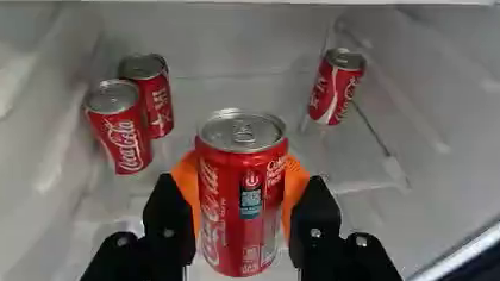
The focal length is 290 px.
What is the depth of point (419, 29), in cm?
32.9
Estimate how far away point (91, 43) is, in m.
0.349
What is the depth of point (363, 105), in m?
0.450
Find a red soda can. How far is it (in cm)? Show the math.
Position in the image: (343, 68)
Edge pixels: (320, 123), (349, 51)
Apparent span = sqrt((349 - 320)^2 + (123 - 51)^2) = 78 px
Actual span: about 11.3 cm
Distance = focal length * actual span / apparent span = 290 * 11.3 / 78 = 42.0 cm
